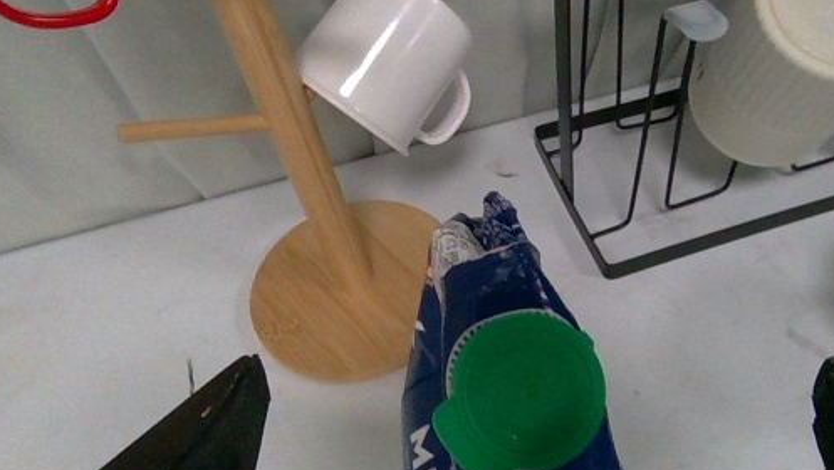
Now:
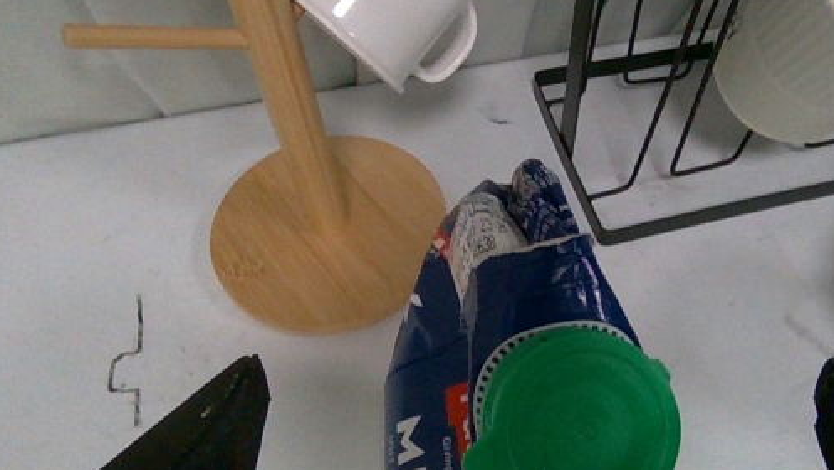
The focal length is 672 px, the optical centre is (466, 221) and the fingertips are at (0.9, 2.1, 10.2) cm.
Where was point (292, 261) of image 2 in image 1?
[324, 316]
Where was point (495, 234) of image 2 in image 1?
[458, 250]
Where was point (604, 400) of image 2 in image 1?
[542, 365]
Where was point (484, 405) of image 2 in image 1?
[452, 381]
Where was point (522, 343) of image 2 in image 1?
[479, 330]
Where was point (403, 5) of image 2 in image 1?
[400, 81]
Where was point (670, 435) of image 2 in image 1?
[599, 389]
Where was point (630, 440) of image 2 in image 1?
[564, 394]
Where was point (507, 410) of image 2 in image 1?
[464, 379]
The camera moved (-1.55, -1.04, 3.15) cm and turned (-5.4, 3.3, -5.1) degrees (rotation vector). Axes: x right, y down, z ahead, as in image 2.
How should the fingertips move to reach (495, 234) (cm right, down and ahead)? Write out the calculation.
Same point in image 1: (458, 250)
Lens distortion: small
With the camera's turn undone = (458, 250) rotated by (5.4, -3.3, 5.1) degrees = (419, 184)
Parallax in x = 419 - 495 = -76 px
Pixels from centre = 419 - 466 = -47 px
Depth = (focal length * move right - pixels from centre * move ahead) / parallax = (672 * (-1.55) - (-47) * 3.15) / (-76) = (-1041.6 - (-148.05)) / (-76) = -893.55 / (-76) = 11.8 cm
Right of the camera = (x - centre x) * depth / focal length = (495 - 466) * 11.8 / 672 = 0.5 cm
Down from the camera = (y - centre y) * depth / focal length = (234 - 221) * 11.8 / 672 = 0.2 cm
Offset = (right, down, depth) - fingertips = (0.5, 0.2, 11.8) - (0.9, 2.1, 10.2) = (-0.4, -1.9, 1.6) cm
If I closed now, would that point be between the fingertips? no
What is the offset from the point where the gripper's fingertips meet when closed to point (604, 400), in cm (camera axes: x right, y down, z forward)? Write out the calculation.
Same point in image 1: (542, 365)
Lens distortion: small
With the camera's turn undone = (542, 365) rotated by (5.4, -3.3, 5.1) degrees = (492, 304)
Parallax in x = 492 - 604 = -112 px
Pixels from centre = 492 - 466 = 26 px
Depth = (focal length * move right - pixels from centre * move ahead) / parallax = (672 * (-1.55) - 26 * 3.15) / (-112) = (-1041.6 - 81.9) / (-112) = -1123.5 / (-112) = 10.0 cm
Right of the camera = (x - centre x) * depth / focal length = (604 - 466) * 10.0 / 672 = 2.1 cm
Down from the camera = (y - centre y) * depth / focal length = (400 - 221) * 10.0 / 672 = 2.7 cm
Offset = (right, down, depth) - fingertips = (2.1, 2.7, 10.0) - (0.9, 2.1, 10.2) = (1.2, 0.6, -0.2) cm
If I closed now, would that point be between the fingertips? yes
